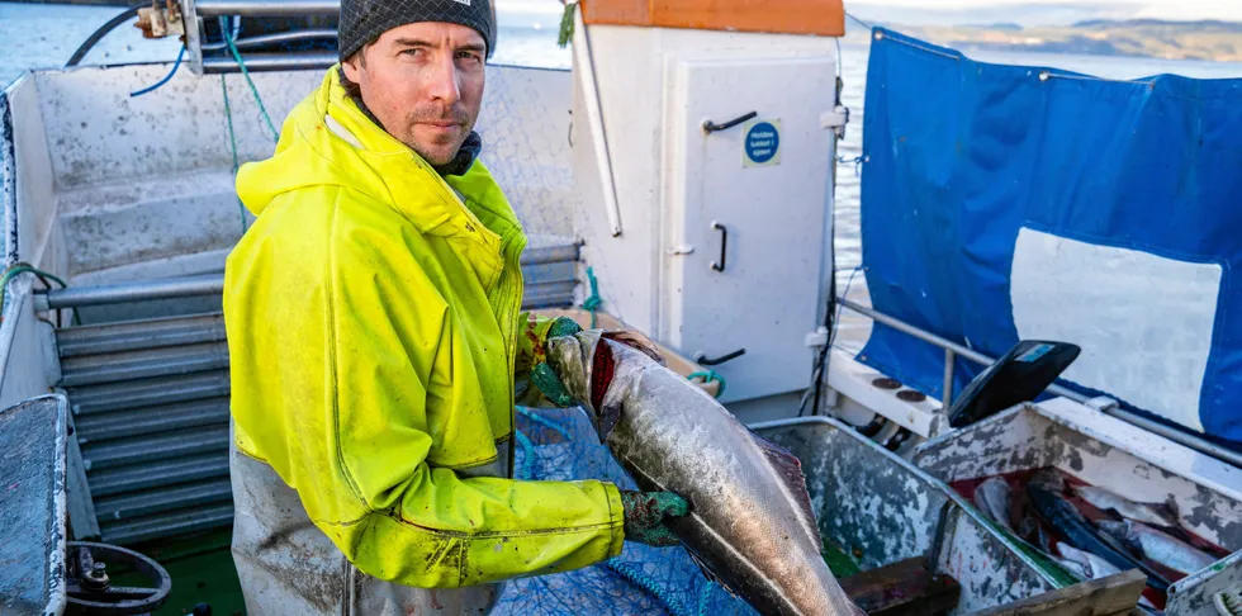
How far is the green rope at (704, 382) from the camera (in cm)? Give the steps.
Edge pixels: (691, 372), (722, 393)
Real span ~ 16.5 cm
Span in the image = sqrt((722 - 691)**2 + (393 - 372)**2) = 37 px
Focal length ~ 940 px
Depth = focal length * real span / span in the image = 940 * 16.5 / 37 = 419.2 cm
